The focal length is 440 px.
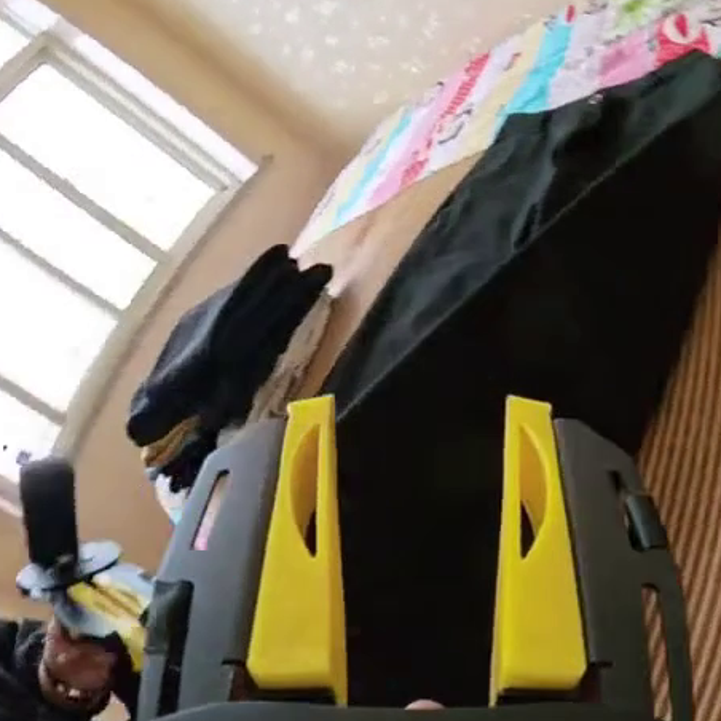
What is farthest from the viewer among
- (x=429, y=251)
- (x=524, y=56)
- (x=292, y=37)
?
(x=292, y=37)

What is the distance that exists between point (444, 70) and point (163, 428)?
1.510 metres

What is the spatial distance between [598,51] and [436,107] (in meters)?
0.650

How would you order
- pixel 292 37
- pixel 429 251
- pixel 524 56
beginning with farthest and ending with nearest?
1. pixel 292 37
2. pixel 524 56
3. pixel 429 251

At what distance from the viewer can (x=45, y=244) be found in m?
1.728

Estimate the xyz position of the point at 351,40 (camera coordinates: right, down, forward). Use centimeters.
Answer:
(-6.4, -125.3, 151.9)

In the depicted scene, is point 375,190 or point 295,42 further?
point 295,42

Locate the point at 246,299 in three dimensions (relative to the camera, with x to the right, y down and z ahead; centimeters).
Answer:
(-21.4, -11.6, 82.7)

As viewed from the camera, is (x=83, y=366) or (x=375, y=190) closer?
(x=375, y=190)

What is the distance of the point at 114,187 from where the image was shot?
190.6cm

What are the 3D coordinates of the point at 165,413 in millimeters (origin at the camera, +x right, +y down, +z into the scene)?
(-390, 99, 841)

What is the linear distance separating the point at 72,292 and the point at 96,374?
1.272 ft

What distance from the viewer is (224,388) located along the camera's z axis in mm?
796

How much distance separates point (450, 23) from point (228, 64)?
3.761 ft

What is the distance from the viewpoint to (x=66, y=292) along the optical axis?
1753mm

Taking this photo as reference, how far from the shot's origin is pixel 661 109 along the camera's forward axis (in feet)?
1.364

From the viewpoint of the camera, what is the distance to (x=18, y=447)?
61.79 inches

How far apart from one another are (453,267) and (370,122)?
5.210ft

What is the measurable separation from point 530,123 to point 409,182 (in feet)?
1.306

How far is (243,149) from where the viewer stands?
2.000 metres

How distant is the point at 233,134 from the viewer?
1.980m

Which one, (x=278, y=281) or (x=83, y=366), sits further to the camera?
(x=83, y=366)

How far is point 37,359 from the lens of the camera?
1669mm
